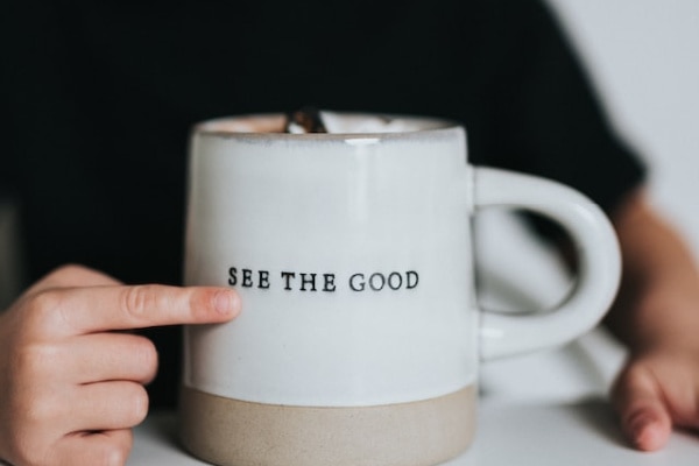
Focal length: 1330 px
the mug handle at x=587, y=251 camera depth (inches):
16
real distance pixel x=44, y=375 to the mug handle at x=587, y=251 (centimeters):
16
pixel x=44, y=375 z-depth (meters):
0.37
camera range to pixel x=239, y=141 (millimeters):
369
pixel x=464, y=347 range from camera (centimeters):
39
